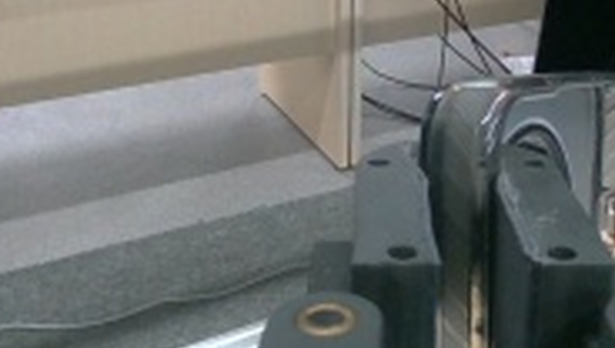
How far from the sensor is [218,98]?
7.374ft

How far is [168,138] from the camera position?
2.049 metres

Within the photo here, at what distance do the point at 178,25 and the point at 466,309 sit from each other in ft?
4.890

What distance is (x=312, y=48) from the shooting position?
1672 millimetres

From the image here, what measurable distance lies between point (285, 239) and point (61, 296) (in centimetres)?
46.3

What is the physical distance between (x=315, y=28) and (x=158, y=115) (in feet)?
2.326

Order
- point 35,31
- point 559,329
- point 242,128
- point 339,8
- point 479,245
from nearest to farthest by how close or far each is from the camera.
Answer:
1. point 559,329
2. point 479,245
3. point 35,31
4. point 339,8
5. point 242,128

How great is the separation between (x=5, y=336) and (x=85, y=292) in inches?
6.33

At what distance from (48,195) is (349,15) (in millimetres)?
837

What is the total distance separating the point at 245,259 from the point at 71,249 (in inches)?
14.83

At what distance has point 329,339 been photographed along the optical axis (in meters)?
0.067

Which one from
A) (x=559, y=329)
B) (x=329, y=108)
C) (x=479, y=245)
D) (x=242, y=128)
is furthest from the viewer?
(x=242, y=128)

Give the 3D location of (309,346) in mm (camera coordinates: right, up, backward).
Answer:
(0, -15, -66)

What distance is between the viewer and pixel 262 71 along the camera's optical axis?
2228mm

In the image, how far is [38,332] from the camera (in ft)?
4.623

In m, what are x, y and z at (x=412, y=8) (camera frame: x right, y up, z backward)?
(0.252, 0.391, -1.689)

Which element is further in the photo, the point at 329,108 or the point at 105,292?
the point at 329,108

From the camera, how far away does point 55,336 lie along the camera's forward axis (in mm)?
1401

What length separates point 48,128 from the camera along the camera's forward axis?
2.121 m

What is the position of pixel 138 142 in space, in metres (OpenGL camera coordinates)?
(-0.449, 0.087, -2.030)

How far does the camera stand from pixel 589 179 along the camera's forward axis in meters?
0.112

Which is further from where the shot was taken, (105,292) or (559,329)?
(105,292)
